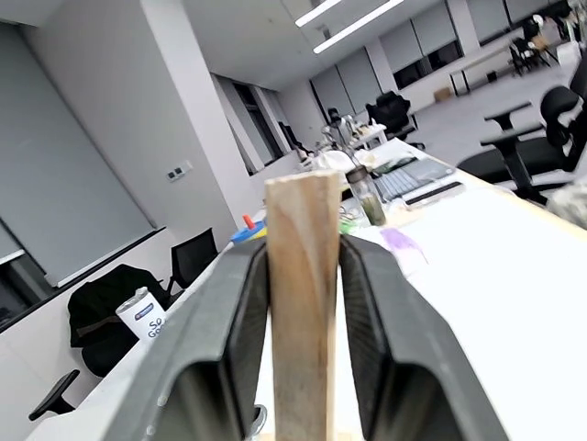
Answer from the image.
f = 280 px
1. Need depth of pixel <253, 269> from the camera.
0.075 m
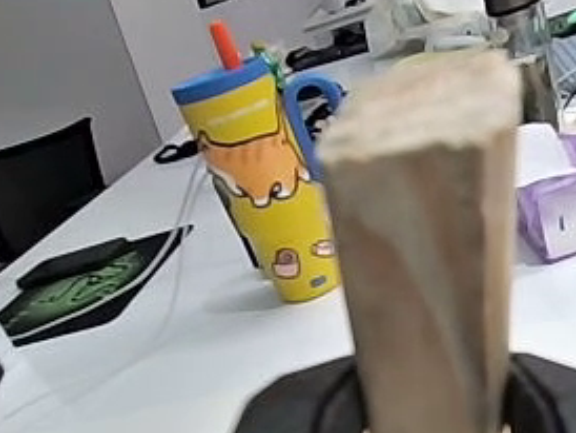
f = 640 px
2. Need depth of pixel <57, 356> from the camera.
0.735 m
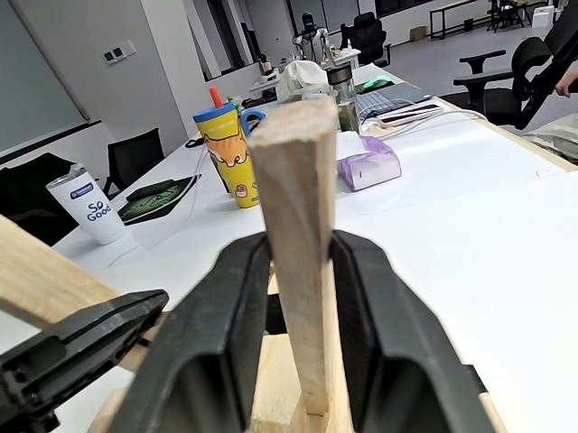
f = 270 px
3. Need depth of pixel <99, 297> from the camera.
0.184 m
